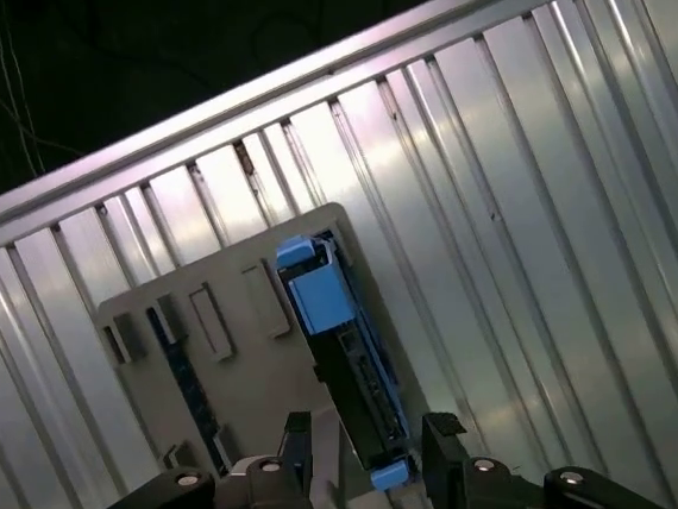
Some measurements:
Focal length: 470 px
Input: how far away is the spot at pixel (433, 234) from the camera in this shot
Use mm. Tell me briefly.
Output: 360 millimeters from the camera.
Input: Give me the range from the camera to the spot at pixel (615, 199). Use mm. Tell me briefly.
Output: 355 millimeters, roughly.
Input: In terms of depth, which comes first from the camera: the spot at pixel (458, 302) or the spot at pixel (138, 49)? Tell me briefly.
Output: Should be the spot at pixel (458, 302).
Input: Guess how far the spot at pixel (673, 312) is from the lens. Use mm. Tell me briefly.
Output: Maybe 358 millimeters.
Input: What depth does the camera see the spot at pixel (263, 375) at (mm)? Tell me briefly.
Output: Estimated at 359 millimeters.
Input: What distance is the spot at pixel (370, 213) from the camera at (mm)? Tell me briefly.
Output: It's 360 millimeters away.
